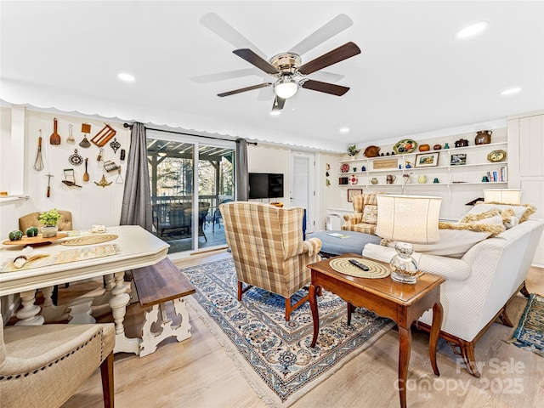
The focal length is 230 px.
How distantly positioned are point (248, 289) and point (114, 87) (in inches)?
111

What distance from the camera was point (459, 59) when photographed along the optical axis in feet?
6.93

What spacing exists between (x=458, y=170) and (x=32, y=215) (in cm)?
674

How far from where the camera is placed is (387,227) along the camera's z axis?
4.69 feet

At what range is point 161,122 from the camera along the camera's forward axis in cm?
345

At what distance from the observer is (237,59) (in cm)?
209

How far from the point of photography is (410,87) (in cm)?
274

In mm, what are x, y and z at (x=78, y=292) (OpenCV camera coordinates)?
(-2319, 1065, 2756)

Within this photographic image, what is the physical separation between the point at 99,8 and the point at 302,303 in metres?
2.77

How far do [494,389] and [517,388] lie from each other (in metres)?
0.16

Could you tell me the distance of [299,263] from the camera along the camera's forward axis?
7.16ft

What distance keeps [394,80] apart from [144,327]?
132 inches

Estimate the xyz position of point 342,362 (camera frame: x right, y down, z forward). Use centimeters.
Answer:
(49, 111, 160)

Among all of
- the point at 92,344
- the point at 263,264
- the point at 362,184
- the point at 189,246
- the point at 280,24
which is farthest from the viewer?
the point at 362,184

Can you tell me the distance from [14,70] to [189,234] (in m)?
2.92

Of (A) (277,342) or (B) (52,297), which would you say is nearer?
(A) (277,342)

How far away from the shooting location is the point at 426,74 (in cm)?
240

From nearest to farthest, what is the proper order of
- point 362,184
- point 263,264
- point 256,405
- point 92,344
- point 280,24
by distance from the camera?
point 92,344 < point 256,405 < point 280,24 < point 263,264 < point 362,184

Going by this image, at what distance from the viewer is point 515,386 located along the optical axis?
4.65ft

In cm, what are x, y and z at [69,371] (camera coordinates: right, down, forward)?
(-86, 71, 98)

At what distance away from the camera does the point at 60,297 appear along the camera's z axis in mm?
2619

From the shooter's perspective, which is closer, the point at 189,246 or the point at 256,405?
the point at 256,405
